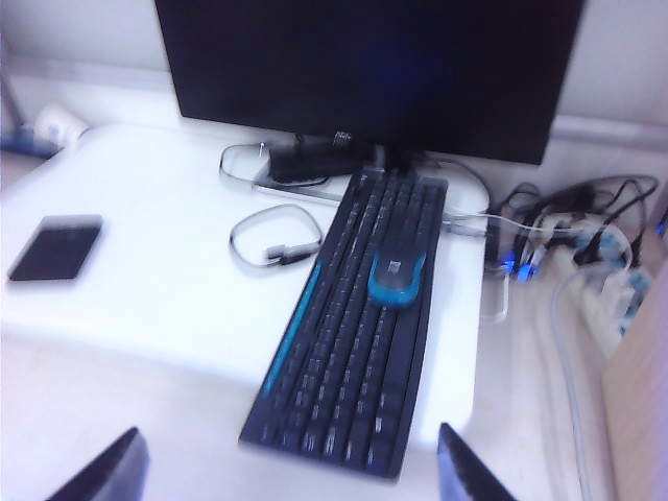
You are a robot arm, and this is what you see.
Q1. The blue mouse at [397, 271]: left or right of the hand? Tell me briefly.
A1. Right, no doubt.

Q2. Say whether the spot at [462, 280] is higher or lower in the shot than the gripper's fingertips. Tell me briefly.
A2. The spot at [462, 280] is higher in the shot.

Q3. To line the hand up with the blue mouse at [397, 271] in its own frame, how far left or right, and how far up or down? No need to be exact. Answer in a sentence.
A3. The gripper should go 6 centimeters to the right and 21 centimeters down.

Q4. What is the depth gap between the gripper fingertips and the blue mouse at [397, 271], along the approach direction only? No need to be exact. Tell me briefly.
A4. Something like 36 centimeters.

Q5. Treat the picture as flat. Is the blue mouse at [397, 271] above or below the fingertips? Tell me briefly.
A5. In the picture, the blue mouse at [397, 271] is above the fingertips.

